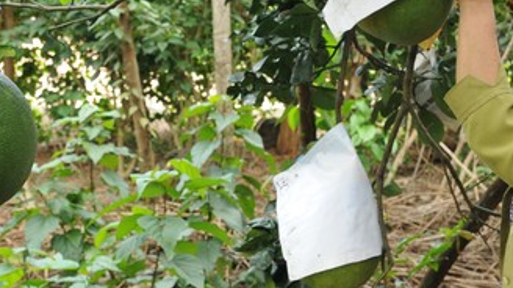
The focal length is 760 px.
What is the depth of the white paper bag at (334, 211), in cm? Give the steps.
Edges: (337, 124), (371, 260)
True size ≈ 20.6 cm
Apparent size = sqrt((371 - 337)^2 + (260 - 124)^2) = 140 px
Distance = focal length * true size / apparent size = 760 * 20.6 / 140 = 111.8 cm
